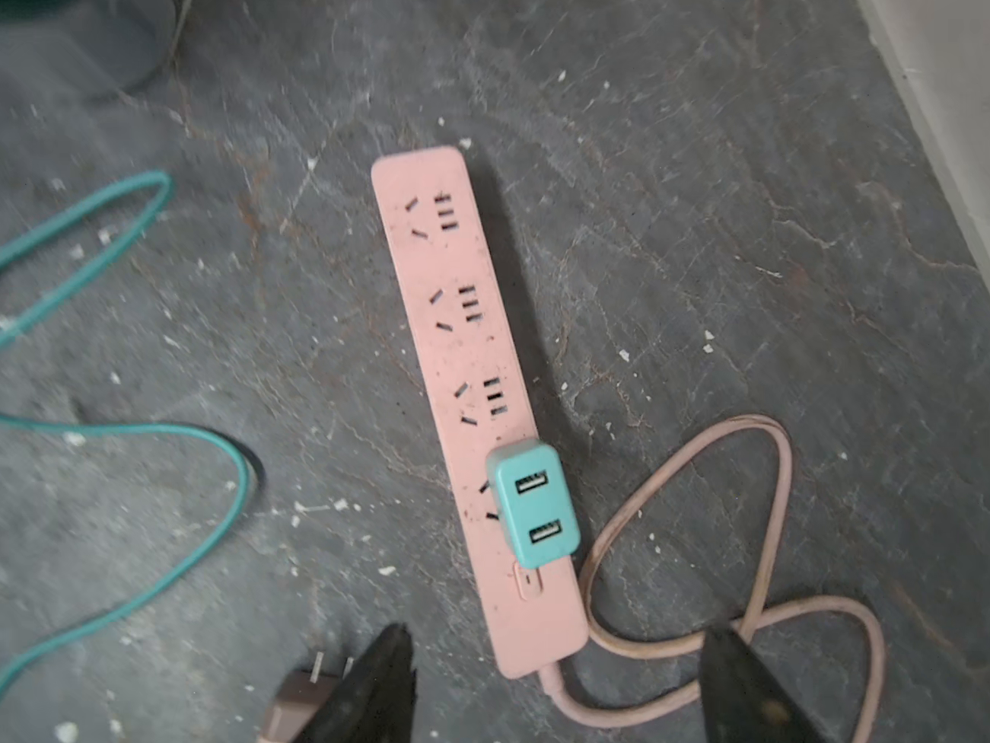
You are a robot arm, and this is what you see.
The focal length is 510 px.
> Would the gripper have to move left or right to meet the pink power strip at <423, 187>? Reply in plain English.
I'd say left.
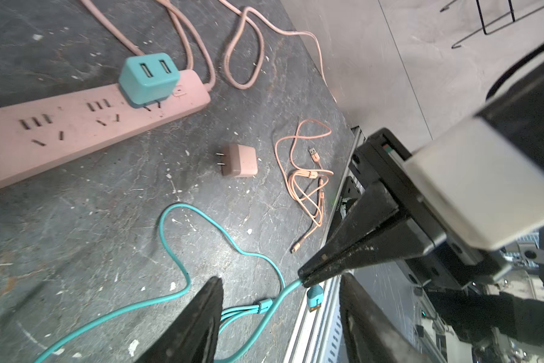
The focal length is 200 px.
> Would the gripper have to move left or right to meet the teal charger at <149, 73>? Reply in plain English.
I'd say left.
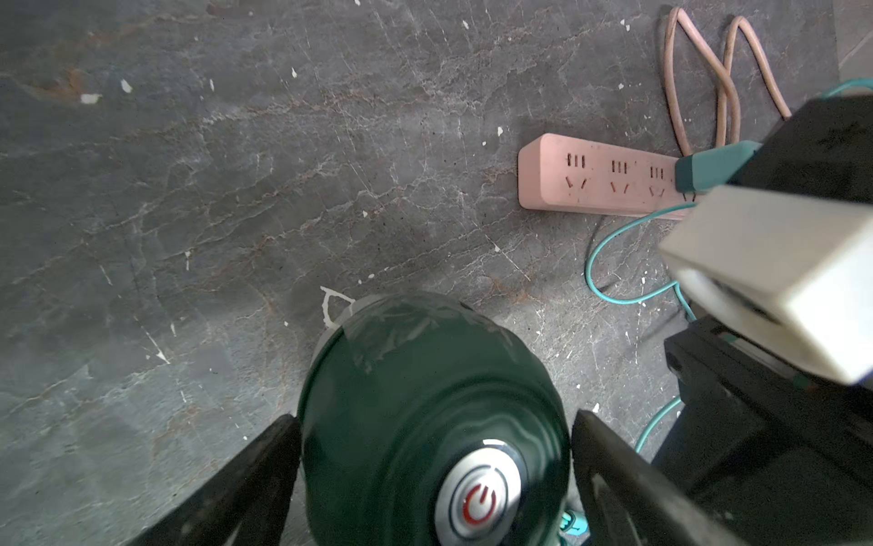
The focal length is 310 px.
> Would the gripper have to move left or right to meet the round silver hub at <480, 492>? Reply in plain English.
I'd say right.
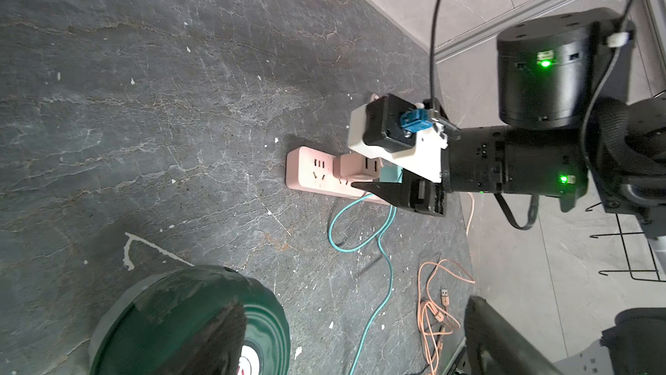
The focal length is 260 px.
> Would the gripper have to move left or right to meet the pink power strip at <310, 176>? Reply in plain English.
I'd say left.
